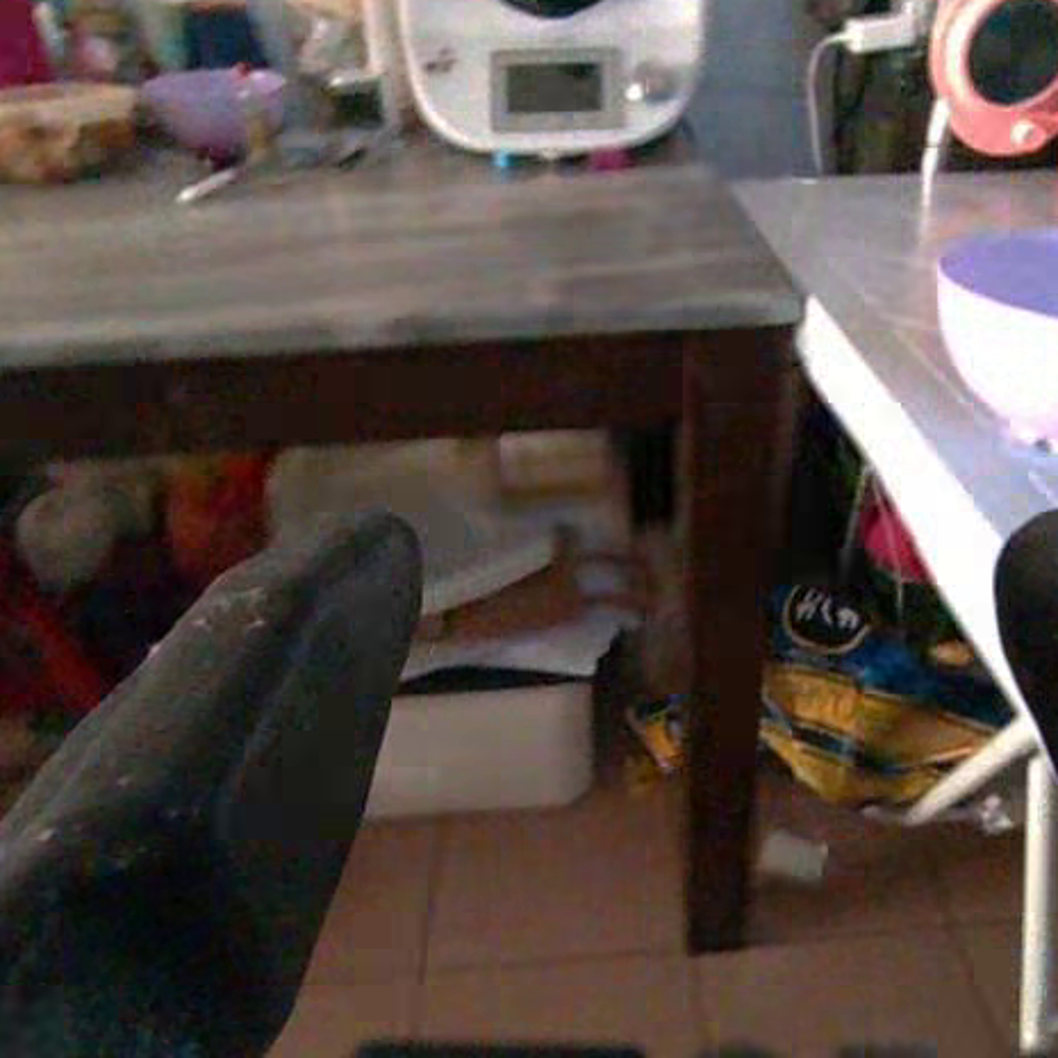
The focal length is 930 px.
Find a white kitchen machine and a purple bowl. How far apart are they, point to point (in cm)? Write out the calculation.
White kitchen machine: at (533, 58), depth ≈ 84.2 cm
Purple bowl: at (199, 108), depth ≈ 88.8 cm
Gap across the image ≈ 33.0 cm
Depth gap = 88.8 − 84.2 = 4.6 cm
Total distance = √(gap across the image² + depth gap²) = √(33.0² + 4.6²) = 33.3 cm
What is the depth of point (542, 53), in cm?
84.3
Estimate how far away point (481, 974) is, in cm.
92.9
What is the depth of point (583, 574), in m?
1.060
